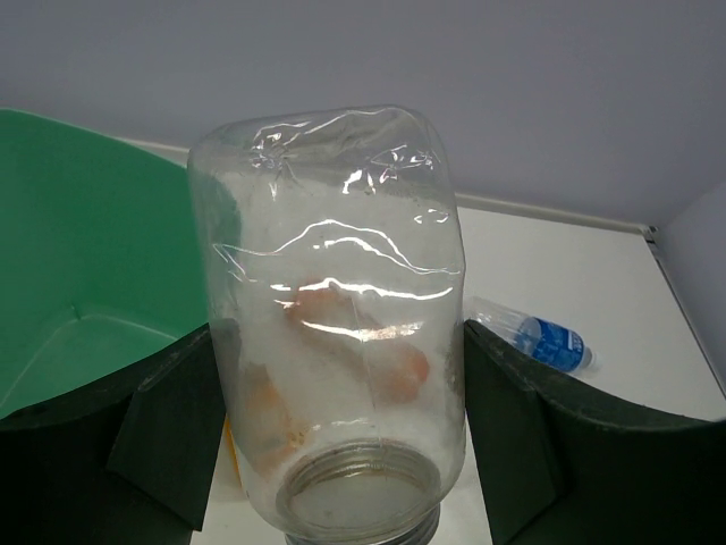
Of the spot at x=159, y=44 and the spot at x=651, y=118, the one nearer the lens is the spot at x=159, y=44.
Relative to the camera, the spot at x=387, y=491 sits at a depth of 117 mm.
The segment joining the spot at x=387, y=491 and the spot at x=632, y=429 has a length of 80 mm.
The segment joining the spot at x=261, y=295 and the spot at x=520, y=236 has a length of 701 mm.
From the spot at x=159, y=44 to the spot at x=307, y=23 it is 181 mm.
Seen from the camera, the spot at x=632, y=429 lies at a depth of 53 mm.
The spot at x=307, y=23 has a depth from the camera of 514 mm.
